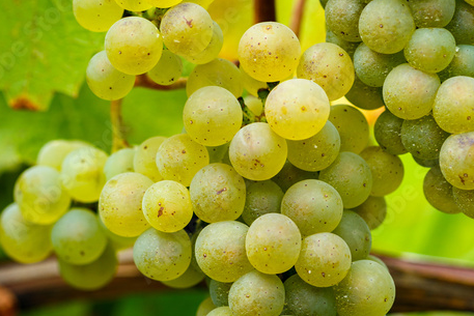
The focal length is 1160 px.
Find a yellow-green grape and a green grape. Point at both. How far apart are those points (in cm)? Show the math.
Yellow-green grape: at (269, 52), depth ≈ 27.2 cm
Green grape: at (123, 203), depth ≈ 29.1 cm
Offset across the image ≈ 5.1 cm
Depth offset = 29.1 − 27.2 = 1.9 cm
Total distance = √(offset across the image² + depth offset²) = √(5.1² + 1.9²) = 5.4 cm
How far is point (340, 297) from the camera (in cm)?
27.6
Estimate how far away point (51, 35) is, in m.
0.356
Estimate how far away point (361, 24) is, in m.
0.269
